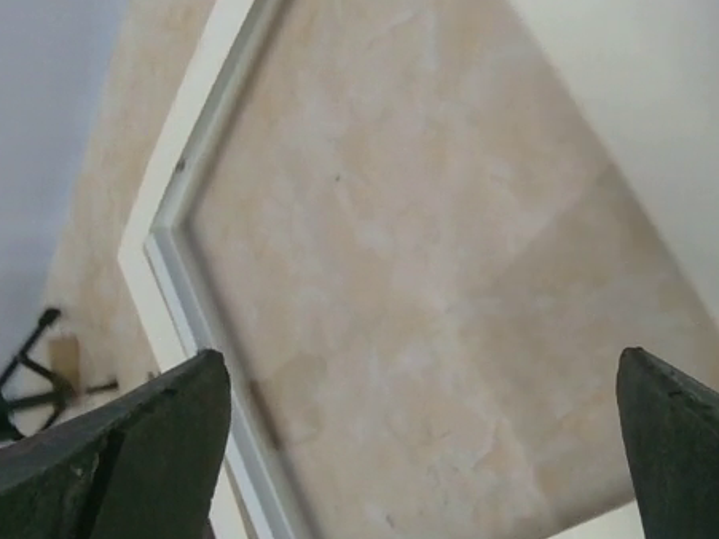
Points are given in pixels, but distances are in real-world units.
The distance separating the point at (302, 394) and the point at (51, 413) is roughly 43 centimeters.
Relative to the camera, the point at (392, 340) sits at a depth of 31 centimeters.
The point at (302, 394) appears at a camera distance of 38 centimeters.
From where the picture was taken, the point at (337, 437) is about 35 centimeters away.
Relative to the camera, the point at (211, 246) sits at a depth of 44 centimeters.
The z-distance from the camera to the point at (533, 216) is 24 centimeters.
